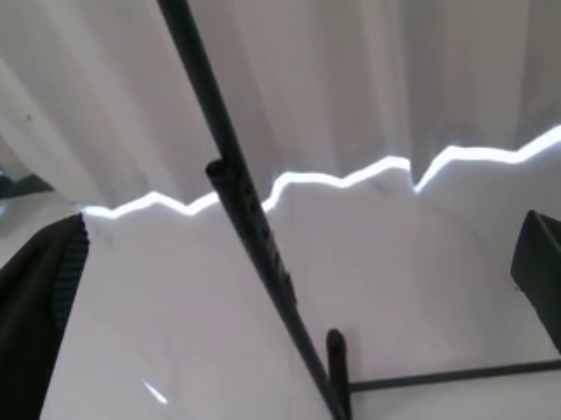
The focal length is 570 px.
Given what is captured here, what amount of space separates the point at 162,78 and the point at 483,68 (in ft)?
2.15

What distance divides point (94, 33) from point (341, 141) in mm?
576

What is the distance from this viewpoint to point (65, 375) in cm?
124.1

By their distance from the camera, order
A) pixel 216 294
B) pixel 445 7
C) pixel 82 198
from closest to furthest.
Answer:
pixel 445 7 → pixel 216 294 → pixel 82 198

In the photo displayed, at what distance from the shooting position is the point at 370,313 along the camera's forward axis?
1190mm

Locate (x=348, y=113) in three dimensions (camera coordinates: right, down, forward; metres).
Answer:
(0.148, -0.209, 1.267)

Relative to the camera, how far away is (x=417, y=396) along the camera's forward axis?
42.20 inches

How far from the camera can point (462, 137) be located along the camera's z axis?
1.31 meters

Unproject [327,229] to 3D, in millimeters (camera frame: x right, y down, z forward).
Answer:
(108, 49, 1324)

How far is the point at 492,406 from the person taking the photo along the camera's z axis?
1.04 meters

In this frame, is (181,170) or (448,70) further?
(181,170)

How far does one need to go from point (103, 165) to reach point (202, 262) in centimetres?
35.2

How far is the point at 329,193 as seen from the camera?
1.38m

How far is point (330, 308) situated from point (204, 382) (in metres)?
0.31

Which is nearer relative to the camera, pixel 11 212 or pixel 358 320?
pixel 358 320

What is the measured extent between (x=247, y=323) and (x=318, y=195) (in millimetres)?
363

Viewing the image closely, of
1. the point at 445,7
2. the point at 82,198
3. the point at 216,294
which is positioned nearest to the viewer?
the point at 445,7

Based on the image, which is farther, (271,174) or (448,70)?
(271,174)

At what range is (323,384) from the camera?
2.870ft

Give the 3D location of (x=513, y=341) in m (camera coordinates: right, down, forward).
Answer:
(0.452, 0.257, 1.100)

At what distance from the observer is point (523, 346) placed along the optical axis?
108.9cm

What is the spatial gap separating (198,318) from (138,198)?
40.2cm

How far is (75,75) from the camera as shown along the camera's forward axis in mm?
1198
